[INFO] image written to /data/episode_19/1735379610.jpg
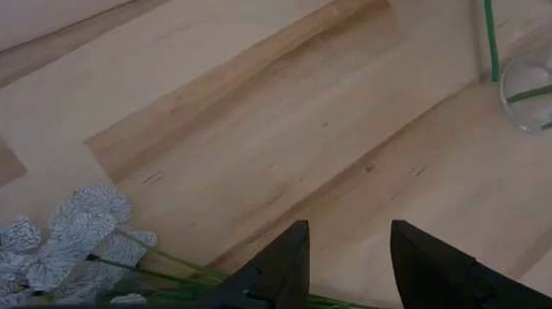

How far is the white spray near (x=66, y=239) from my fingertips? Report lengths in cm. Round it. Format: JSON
{"result_cm": 13}
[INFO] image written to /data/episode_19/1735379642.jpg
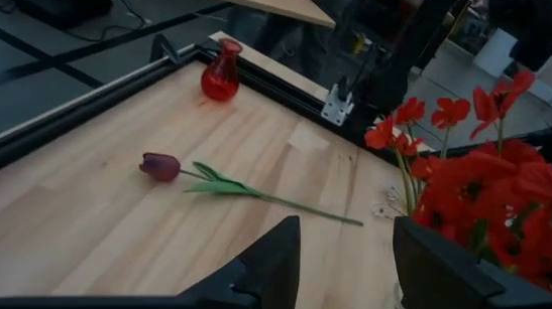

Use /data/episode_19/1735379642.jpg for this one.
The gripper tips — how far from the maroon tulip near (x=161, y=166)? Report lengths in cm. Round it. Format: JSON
{"result_cm": 38}
